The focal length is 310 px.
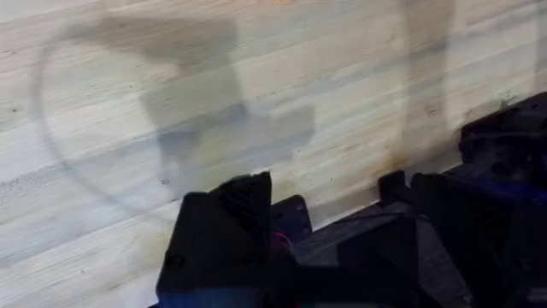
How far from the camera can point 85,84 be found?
1.057 ft

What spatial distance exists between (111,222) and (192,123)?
152mm

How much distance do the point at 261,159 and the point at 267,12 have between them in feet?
0.59

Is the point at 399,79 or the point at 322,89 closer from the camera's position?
the point at 322,89

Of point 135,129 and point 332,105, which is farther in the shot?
point 332,105

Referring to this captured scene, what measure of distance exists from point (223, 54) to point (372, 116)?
0.23 metres

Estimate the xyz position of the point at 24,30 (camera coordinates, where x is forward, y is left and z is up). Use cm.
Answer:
(29.3, 23.2, 11.9)

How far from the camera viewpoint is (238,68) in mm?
369

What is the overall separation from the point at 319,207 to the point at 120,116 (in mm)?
294

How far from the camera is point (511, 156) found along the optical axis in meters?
0.50

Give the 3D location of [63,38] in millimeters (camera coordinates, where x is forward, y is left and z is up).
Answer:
(305, 203, 116)

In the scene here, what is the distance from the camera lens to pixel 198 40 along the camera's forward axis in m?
0.35

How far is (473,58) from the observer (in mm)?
482

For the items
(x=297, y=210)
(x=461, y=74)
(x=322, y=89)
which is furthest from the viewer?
(x=461, y=74)

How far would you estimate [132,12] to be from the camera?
31.8 cm

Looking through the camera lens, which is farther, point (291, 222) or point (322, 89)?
point (291, 222)

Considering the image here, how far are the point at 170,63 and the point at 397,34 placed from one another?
0.30m

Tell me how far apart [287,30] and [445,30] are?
0.25 metres

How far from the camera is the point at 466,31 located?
0.46 meters

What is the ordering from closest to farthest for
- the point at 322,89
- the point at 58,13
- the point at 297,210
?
the point at 58,13, the point at 322,89, the point at 297,210

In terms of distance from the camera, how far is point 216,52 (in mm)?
355

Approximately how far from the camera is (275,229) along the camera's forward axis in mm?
437

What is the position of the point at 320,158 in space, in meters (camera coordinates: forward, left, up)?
(0.442, -0.071, -0.002)
